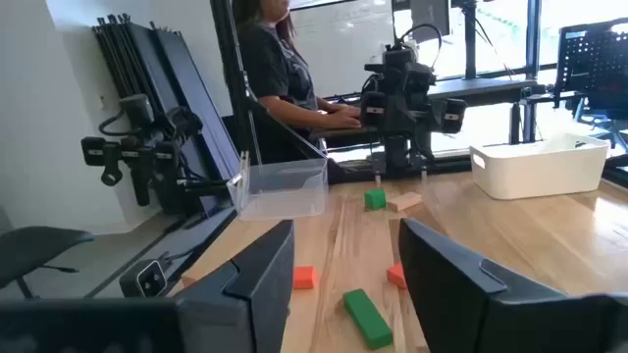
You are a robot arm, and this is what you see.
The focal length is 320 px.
the red block at (395, 276) depth along approach from the jaw tips ... 0.231 meters
jaws-to-green block at (376, 331) translation ... Right 0.043 meters, down 0.196 meters, forward 0.143 meters
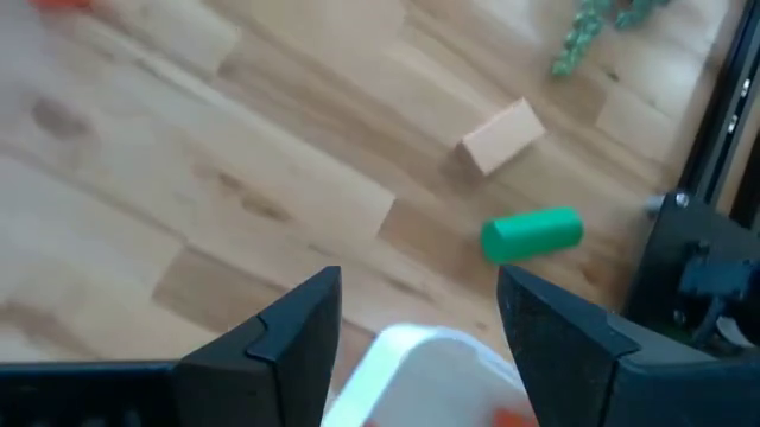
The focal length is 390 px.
the green bar depth along approach from the jaw tips ... 0.142 meters
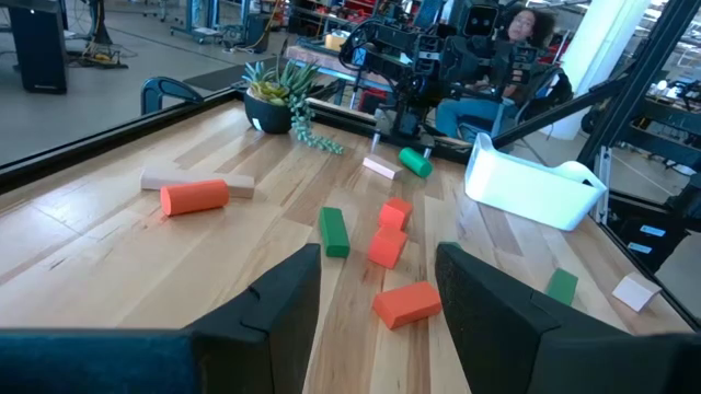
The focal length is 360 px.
the green bar at (332, 224) depth along approach from the jaw tips ... 0.263 meters
